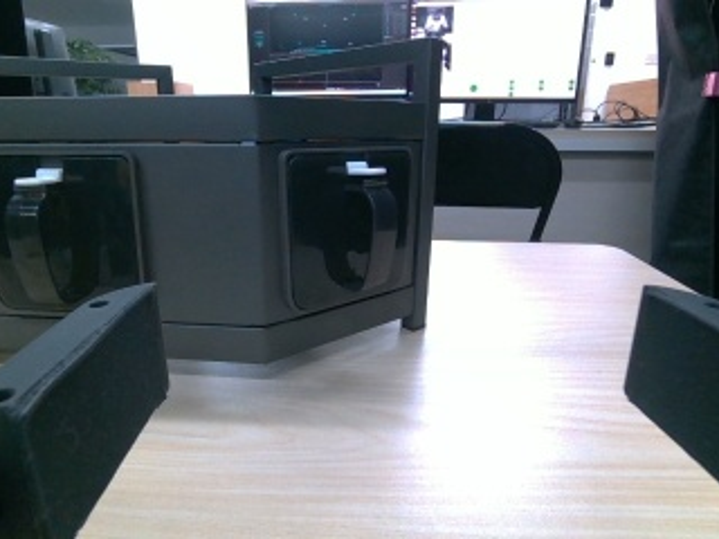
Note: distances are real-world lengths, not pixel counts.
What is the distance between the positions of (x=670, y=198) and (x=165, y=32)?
10.282ft

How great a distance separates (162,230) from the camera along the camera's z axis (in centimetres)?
18.3

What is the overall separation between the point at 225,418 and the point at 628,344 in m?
0.190

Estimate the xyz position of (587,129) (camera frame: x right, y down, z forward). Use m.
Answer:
(0.715, -0.441, 1.543)

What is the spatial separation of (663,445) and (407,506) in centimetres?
9.2

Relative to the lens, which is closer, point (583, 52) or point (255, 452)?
point (255, 452)

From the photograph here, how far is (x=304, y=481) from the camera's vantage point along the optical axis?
0.144 meters

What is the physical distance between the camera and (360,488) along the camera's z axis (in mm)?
142

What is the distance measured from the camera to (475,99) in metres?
1.793

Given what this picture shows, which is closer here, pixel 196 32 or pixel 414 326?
pixel 414 326

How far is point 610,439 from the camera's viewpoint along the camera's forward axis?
0.547 feet

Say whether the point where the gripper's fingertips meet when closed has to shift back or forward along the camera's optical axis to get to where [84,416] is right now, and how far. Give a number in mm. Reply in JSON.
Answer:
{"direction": "back", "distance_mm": 46}

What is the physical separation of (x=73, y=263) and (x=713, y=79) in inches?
56.00

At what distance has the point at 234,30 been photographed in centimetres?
306.6

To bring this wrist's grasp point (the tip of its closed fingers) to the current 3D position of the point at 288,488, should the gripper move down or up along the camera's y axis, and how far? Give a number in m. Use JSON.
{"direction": "down", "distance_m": 0.057}

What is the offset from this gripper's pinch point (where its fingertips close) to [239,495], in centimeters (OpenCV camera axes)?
(-4.1, 5.8, 2.5)

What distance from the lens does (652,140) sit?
1480mm

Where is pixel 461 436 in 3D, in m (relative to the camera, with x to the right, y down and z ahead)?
(0.034, 0.057, 0.166)

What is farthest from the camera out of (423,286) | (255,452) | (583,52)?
(583,52)

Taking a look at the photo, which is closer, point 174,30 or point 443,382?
point 443,382

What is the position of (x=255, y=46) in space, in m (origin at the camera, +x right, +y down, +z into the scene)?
(-0.395, -0.844, 1.832)

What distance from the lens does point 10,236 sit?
0.165 m

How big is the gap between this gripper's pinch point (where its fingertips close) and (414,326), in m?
0.141

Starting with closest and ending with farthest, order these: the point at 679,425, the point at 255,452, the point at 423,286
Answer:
the point at 679,425 → the point at 255,452 → the point at 423,286

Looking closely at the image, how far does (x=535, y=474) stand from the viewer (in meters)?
0.149

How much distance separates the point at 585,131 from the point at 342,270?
154.9cm

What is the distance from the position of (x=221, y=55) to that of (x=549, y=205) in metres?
2.777
